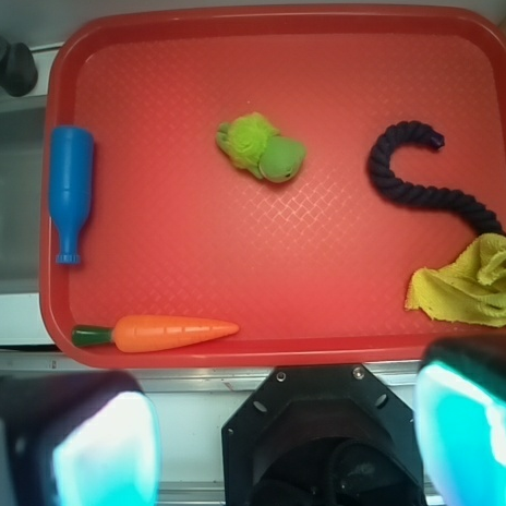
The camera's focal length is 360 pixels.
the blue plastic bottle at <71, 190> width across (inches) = 1.2
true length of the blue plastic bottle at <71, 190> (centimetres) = 11.3
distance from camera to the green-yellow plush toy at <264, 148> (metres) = 0.291
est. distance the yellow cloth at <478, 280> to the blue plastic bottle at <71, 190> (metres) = 0.333
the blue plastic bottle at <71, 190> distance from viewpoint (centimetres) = 28.1
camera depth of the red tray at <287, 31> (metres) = 0.315
